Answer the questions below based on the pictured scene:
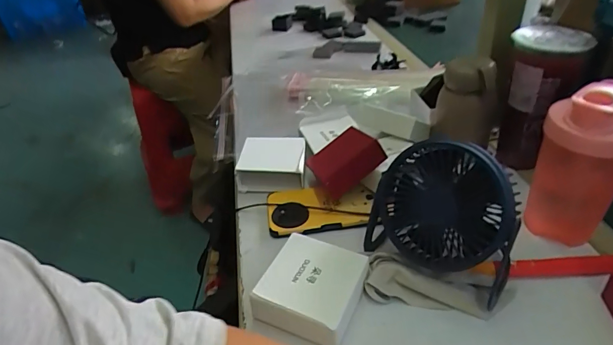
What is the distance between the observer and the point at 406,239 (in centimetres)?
43.6

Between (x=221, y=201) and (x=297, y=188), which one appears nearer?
(x=297, y=188)

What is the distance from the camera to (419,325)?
390 millimetres

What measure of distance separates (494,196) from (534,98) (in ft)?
0.704

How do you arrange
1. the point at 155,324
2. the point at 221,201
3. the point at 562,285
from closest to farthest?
the point at 155,324
the point at 562,285
the point at 221,201

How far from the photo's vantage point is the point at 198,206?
5.540 ft

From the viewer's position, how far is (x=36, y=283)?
8.43 inches

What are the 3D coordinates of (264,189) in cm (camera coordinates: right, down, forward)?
(-6.0, 2.5, 57.9)

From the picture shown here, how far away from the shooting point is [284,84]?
90.2cm

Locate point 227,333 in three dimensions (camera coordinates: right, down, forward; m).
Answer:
(-0.057, 0.116, 0.288)

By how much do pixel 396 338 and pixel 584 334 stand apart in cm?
17.2

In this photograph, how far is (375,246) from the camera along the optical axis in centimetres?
48.0

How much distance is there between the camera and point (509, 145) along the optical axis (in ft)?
1.956

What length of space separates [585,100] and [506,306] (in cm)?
21.3

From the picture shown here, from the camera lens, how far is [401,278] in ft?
1.377

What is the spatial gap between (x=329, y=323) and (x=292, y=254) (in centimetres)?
9.3

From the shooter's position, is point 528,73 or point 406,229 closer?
point 406,229

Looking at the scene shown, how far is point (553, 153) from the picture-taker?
1.382 ft

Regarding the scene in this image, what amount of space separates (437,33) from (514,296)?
3.791 feet

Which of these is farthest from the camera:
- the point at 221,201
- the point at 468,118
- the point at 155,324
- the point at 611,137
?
the point at 221,201

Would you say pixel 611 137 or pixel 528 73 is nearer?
pixel 611 137

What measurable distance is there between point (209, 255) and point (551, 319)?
2.036ft

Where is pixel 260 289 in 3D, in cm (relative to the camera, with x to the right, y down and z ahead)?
(-4.5, 11.5, 39.2)
